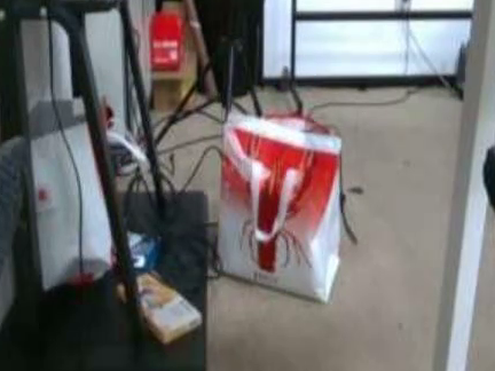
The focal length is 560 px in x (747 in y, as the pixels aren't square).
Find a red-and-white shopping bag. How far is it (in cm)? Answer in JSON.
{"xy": [282, 160], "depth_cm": 131.6}
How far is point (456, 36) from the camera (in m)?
2.881
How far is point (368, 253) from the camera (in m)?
1.545
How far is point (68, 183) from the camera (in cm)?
112.7
